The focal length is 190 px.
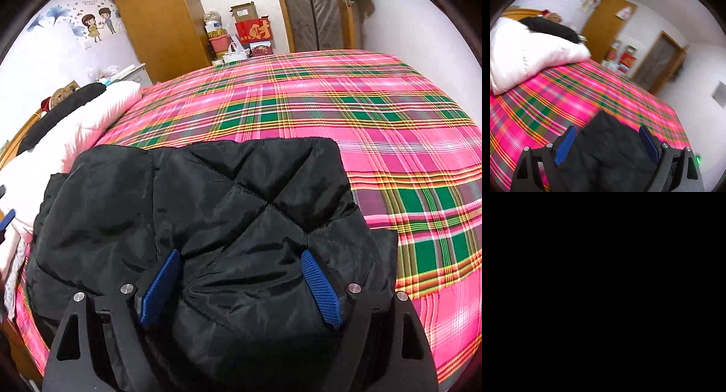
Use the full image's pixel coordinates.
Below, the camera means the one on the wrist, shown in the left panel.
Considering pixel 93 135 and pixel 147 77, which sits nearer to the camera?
pixel 93 135

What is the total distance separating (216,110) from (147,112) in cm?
36.2

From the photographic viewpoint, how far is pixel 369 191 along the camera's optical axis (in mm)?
186

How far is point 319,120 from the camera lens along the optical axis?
0.288 metres

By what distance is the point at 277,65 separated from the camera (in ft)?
1.808

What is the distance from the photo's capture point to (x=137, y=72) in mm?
1054

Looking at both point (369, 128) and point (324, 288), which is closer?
point (324, 288)

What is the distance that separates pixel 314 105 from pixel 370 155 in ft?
0.574

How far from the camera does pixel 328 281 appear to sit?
0.243 feet

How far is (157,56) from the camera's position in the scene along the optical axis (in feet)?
4.837

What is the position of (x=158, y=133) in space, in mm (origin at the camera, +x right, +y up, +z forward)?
(-204, 175, 418)

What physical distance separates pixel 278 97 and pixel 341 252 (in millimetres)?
382

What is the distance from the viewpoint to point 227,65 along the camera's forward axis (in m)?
0.701

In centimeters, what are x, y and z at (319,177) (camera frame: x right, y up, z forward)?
(5.9, 1.9, 12.8)

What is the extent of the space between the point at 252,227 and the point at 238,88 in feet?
1.592

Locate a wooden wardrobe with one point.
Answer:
(162, 37)

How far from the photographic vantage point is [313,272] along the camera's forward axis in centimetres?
9.1

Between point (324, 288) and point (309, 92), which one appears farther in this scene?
point (309, 92)
